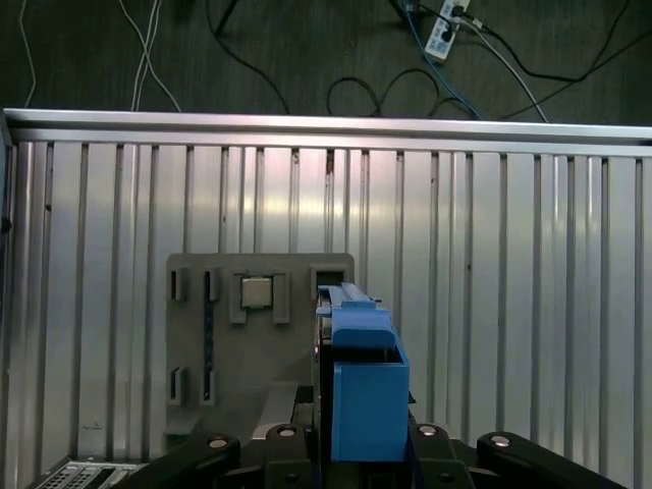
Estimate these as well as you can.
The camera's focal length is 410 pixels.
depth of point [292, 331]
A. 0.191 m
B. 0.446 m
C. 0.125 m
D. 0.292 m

B

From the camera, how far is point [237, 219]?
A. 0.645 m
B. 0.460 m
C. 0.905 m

B

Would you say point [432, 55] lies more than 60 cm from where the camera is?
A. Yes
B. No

A

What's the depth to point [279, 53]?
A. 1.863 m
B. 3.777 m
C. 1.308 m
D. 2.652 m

C

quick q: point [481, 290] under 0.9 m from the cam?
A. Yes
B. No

A

